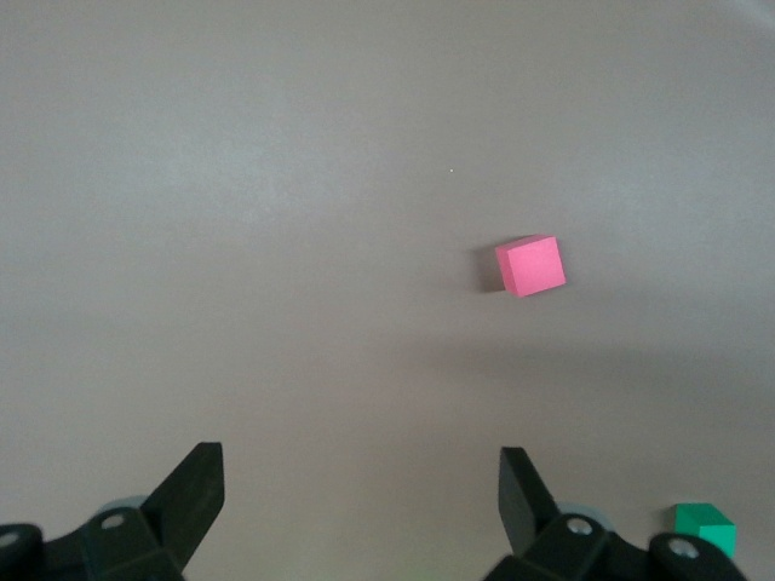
For a straight-on approach to the pink cube, what lateral and vertical repositioning does the gripper need first?
1) left by 175 millimetres, down by 66 millimetres 2) left by 175 millimetres, up by 66 millimetres 3) right by 175 millimetres, up by 66 millimetres 4) right by 175 millimetres, down by 66 millimetres
3) right by 175 millimetres, up by 66 millimetres
If the hand keeps moving straight where it points, how far until the fingertips are level with the pink cube?
1) 398 millimetres 2) 623 millimetres
1) 398 millimetres
